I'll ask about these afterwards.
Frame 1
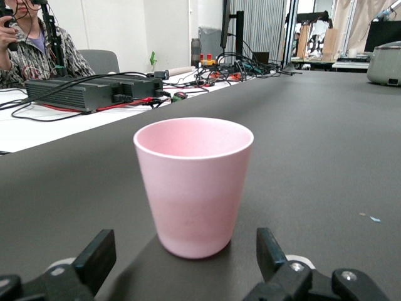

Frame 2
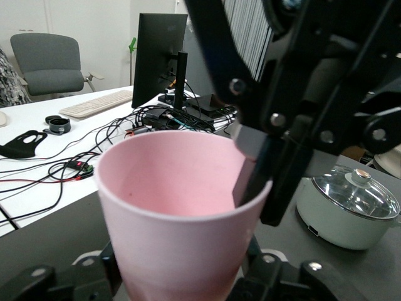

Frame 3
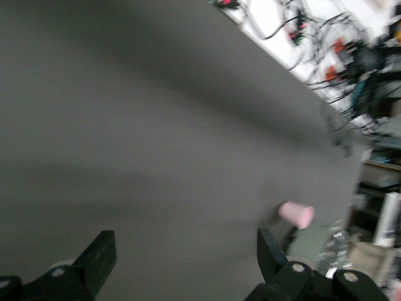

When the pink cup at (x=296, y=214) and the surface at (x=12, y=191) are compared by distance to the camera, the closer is the surface at (x=12, y=191).
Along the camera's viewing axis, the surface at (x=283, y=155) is 81 cm out.
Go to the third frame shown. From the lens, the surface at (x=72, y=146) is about 40 cm away.
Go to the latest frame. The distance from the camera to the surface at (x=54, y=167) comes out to 38 cm.
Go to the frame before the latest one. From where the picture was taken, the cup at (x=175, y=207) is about 15 cm away.
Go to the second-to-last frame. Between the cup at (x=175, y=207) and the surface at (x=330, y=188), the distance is 64 cm.
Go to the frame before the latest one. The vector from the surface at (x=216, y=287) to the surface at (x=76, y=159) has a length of 83 cm.
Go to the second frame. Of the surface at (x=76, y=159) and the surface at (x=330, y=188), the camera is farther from the surface at (x=76, y=159).
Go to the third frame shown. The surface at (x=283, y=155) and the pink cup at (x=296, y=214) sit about 20 cm from each other.
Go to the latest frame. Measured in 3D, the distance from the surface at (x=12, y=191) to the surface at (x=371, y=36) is 141 cm.
